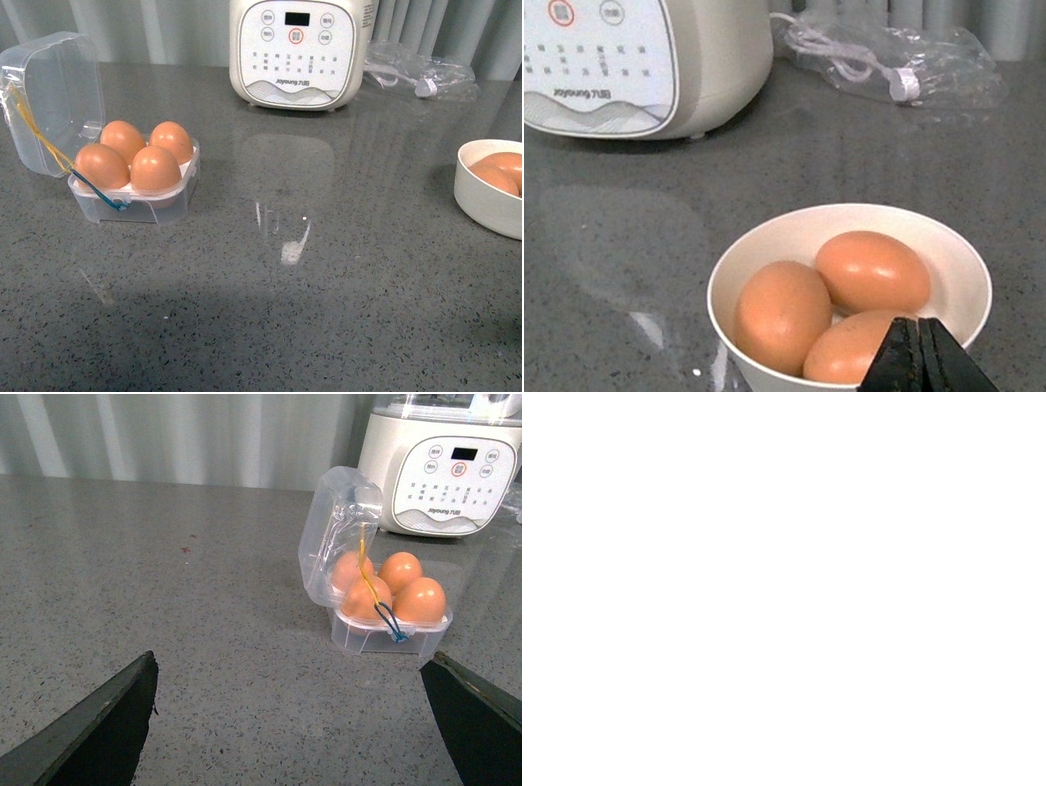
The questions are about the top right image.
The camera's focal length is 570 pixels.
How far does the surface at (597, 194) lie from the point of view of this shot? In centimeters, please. About 41.8 cm.
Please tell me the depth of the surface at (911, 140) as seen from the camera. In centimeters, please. Roughly 46.5 cm.
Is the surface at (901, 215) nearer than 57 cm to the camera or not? Yes
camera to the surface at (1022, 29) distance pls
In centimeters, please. 63.5 cm, roughly.
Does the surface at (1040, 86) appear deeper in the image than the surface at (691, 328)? Yes
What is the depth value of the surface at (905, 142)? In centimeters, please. It's about 46.0 cm away.
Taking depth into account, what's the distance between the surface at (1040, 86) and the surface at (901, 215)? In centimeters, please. ~37.4 cm
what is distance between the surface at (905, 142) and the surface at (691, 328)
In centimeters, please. 25.1 cm
